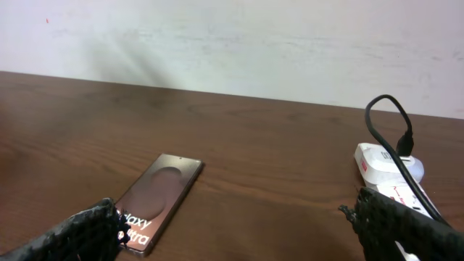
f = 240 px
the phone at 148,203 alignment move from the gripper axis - 105 mm to the left, 141 mm down
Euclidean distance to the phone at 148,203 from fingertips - 240 mm
